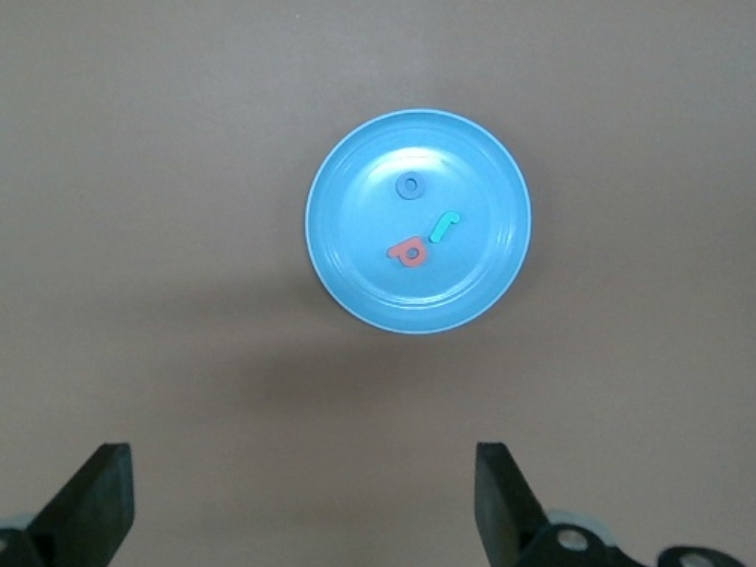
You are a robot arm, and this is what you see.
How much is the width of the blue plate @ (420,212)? For the blue plate @ (420,212), the width is 0.197 m.
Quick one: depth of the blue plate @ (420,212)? The z-distance from the camera to the blue plate @ (420,212) is 0.526 m.
